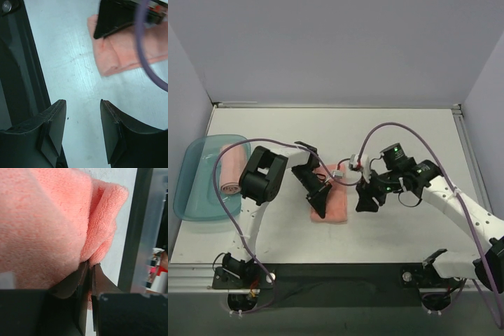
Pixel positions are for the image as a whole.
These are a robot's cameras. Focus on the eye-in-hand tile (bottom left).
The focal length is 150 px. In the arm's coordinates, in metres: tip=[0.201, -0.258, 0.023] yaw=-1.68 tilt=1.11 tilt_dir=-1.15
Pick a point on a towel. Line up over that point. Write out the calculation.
Towel: at (32, 219)
Going straight down, the gripper lands at: (77, 260)
Error right in the image: about -0.060 m
Error up in the image: about 0.058 m
Image right, in the arm's axes = (cos(yaw), sin(yaw)) = (cos(-1.68), sin(-1.68)) = (-0.109, -0.994)
Image up, in the arm's axes = (-sin(yaw), cos(yaw)) = (0.994, -0.109)
Move = error right * image right + error up * image up = -0.060 * (-0.109, -0.994) + 0.058 * (0.994, -0.109) = (0.064, 0.053) m
Target = tip + move = (0.201, -0.258) + (0.064, 0.053) = (0.265, -0.205) m
Length of the move = sqrt(0.064^2 + 0.053^2) = 0.083 m
Lined up already (within 0.02 m)? 0.083 >= 0.02, so no
